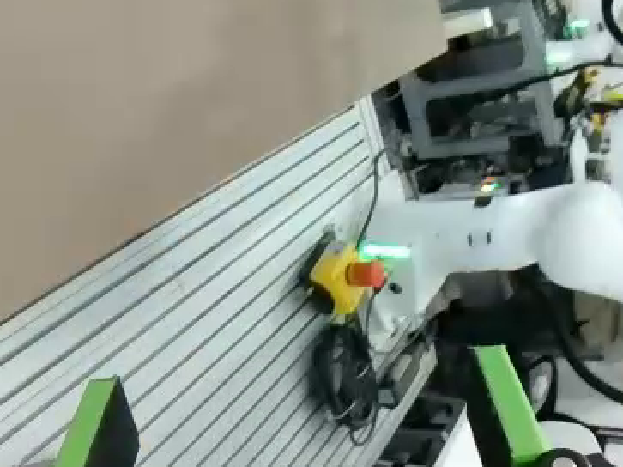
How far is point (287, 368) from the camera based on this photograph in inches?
32.87

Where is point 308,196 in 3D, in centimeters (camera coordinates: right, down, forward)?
(-0.5, -5.2, 88.2)

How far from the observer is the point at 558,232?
80.1 cm

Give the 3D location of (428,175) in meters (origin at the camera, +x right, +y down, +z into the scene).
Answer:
(0.562, -0.273, 2.962)

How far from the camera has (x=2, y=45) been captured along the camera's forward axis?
0.36 m

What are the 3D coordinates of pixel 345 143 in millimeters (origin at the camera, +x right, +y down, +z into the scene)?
(54, -140, 969)

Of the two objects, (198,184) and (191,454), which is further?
(191,454)

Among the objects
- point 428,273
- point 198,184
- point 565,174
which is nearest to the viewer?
point 198,184

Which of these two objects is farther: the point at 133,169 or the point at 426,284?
the point at 426,284

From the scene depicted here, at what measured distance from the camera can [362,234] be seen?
0.97 metres

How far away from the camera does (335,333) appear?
89.3cm

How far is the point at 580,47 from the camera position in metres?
2.39

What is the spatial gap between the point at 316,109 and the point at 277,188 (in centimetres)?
18.7

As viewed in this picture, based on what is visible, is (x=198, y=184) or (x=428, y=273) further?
(x=428, y=273)

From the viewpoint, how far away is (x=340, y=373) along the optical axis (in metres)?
0.89

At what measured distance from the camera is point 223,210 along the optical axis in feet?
2.41

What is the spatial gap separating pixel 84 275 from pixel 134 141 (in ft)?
0.59

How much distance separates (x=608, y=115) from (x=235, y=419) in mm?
2608

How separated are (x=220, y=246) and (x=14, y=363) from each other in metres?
0.29

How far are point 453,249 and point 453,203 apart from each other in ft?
0.23

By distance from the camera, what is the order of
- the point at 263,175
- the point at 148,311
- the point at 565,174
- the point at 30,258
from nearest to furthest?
the point at 30,258 → the point at 148,311 → the point at 263,175 → the point at 565,174

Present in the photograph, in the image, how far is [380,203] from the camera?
0.99 meters

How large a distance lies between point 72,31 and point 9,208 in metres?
0.14
